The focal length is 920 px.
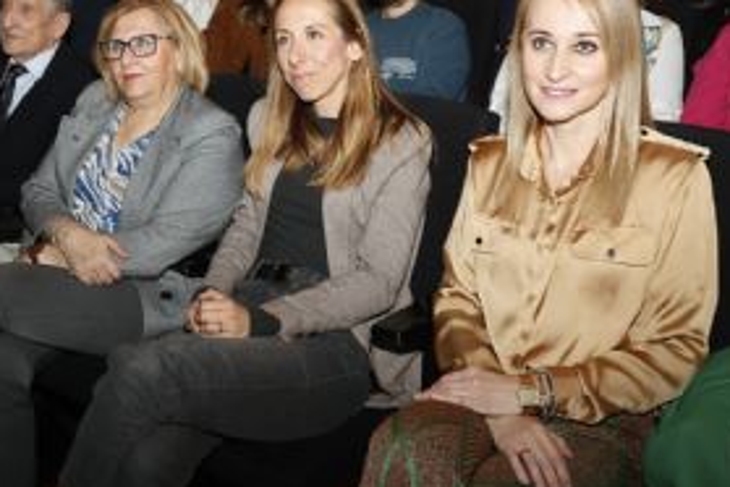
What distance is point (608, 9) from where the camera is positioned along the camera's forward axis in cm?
157

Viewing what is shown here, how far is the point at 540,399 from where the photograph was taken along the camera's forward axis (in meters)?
1.59

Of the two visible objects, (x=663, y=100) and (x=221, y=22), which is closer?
(x=663, y=100)

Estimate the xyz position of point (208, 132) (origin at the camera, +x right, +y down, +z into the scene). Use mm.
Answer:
(-381, -269, 2182)

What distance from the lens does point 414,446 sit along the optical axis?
1495mm

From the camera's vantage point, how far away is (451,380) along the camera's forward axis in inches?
63.3

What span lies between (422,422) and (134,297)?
0.86 meters

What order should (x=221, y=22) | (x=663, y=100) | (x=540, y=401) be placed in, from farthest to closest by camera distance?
1. (x=221, y=22)
2. (x=663, y=100)
3. (x=540, y=401)

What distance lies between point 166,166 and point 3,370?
2.01 ft

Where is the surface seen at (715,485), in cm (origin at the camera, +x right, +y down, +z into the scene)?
(49, 34, 140)

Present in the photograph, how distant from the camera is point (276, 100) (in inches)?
82.2

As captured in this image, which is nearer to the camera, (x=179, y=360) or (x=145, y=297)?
(x=179, y=360)

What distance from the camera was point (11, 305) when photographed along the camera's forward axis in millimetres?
1988

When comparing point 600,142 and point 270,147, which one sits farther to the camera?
point 270,147

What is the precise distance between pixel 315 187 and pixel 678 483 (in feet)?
3.10

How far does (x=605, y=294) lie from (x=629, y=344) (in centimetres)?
9

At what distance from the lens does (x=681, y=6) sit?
11.1 feet

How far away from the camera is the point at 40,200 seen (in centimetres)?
241

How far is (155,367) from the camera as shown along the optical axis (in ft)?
5.56

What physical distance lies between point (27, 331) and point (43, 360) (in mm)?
83

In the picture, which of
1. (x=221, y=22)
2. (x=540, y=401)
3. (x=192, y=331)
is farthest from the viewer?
(x=221, y=22)

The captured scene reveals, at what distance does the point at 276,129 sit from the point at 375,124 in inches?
10.2

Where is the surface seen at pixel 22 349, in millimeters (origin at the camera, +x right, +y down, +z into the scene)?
(-771, 239, 1992)
